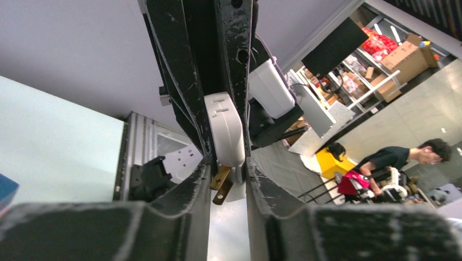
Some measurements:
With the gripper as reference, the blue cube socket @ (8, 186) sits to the left.
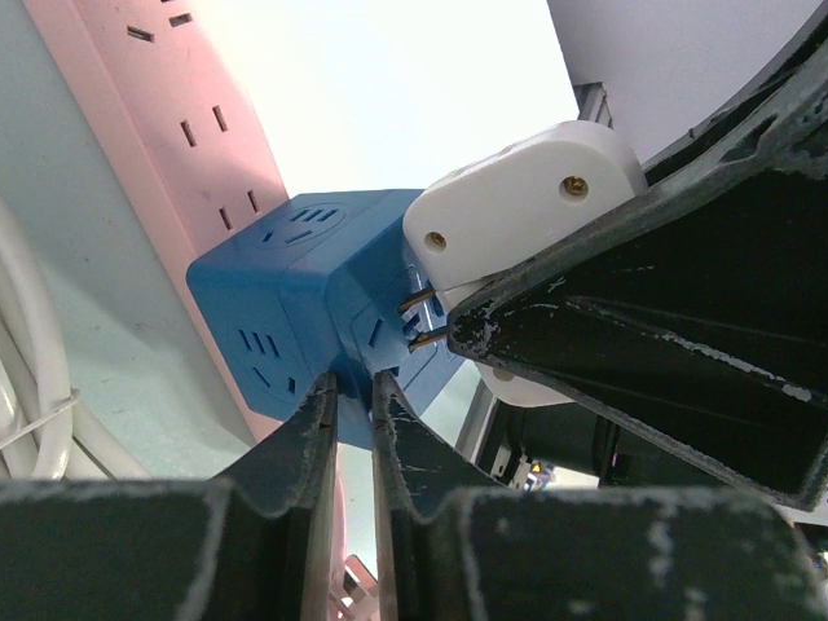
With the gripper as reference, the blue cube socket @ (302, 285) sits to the left.
